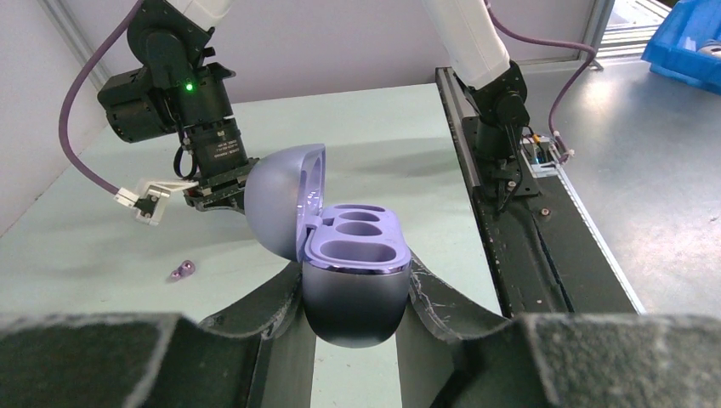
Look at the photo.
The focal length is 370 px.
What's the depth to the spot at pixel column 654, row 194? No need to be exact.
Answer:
46 centimetres
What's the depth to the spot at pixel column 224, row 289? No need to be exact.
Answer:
44 centimetres
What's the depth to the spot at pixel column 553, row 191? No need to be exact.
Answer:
48 centimetres
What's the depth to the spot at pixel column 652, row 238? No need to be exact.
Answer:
42 centimetres
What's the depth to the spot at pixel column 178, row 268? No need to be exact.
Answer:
46 centimetres
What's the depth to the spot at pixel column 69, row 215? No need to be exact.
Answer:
57 centimetres
